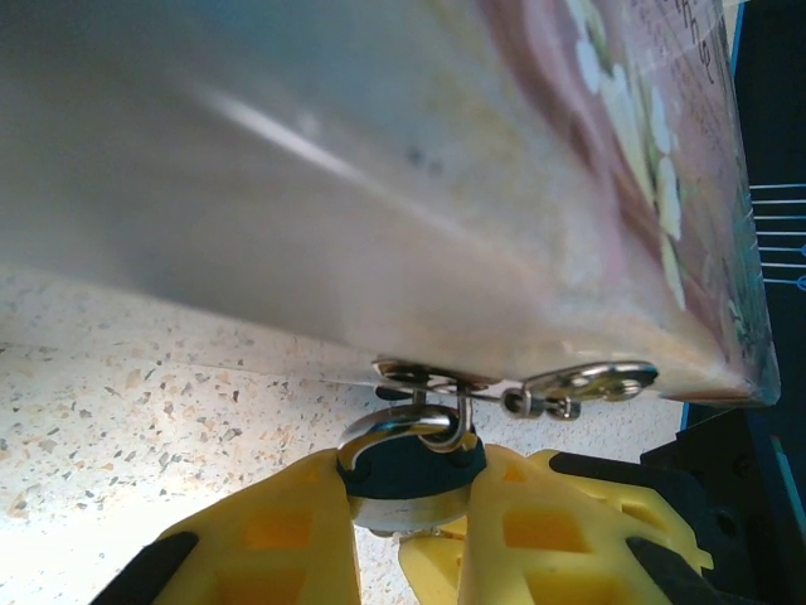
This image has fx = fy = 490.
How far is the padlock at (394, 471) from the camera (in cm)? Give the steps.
Physical size ≈ 2.4 cm
Opposite edges: (345, 484), (483, 450)
Apparent size = sqrt((483 - 345)^2 + (484 - 450)^2) = 142 px
Distance = focal length * physical size / apparent size = 490 * 2.4 / 142 = 8.3 cm
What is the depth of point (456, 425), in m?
0.078
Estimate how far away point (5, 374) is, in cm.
11.0
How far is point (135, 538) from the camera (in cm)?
13.4
